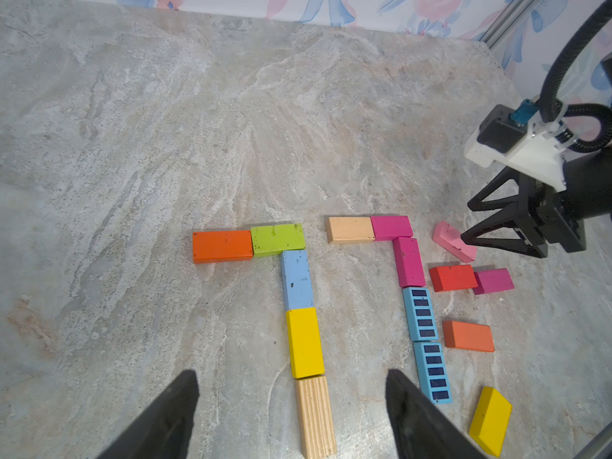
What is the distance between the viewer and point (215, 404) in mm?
227

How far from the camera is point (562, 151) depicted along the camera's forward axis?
0.261m

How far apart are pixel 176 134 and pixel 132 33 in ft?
0.556

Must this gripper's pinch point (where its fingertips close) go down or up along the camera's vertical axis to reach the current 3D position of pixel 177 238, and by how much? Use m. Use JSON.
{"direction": "up", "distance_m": 0.043}

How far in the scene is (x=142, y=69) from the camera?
1.097 ft

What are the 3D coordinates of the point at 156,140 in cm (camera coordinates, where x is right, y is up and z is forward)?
(-18.1, 10.0, 30.3)

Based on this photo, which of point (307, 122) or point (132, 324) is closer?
point (132, 324)

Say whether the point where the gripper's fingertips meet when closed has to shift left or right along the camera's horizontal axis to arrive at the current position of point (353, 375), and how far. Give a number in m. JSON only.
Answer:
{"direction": "right", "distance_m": 0.055}

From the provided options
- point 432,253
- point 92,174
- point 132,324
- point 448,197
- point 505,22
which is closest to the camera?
point 132,324

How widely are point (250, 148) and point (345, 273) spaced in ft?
0.643

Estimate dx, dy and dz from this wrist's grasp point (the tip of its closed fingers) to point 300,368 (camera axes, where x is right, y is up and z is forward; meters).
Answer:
(-0.001, -0.074, 0.152)

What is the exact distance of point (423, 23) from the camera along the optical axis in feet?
1.986

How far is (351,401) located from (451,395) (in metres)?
0.128

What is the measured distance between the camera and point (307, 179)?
0.351 metres

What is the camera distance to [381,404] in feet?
0.900

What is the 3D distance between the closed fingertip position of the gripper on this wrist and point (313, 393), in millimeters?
177

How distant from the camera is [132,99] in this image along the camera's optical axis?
313 mm

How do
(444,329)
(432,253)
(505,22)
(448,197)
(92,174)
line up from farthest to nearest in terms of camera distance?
(505,22) > (448,197) > (432,253) > (444,329) > (92,174)

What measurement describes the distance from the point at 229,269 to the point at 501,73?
76.2cm

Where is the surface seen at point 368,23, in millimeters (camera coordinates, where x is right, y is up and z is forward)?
(131, 407, 557)

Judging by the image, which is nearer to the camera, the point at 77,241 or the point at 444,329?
the point at 77,241

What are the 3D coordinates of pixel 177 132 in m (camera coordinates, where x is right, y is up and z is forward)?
(-0.162, 0.114, 0.316)

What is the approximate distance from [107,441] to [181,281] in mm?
130

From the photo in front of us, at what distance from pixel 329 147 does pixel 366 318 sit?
229 millimetres

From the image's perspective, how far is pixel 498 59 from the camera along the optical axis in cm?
70.5

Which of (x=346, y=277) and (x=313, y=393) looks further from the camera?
(x=346, y=277)

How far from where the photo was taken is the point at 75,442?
190 mm
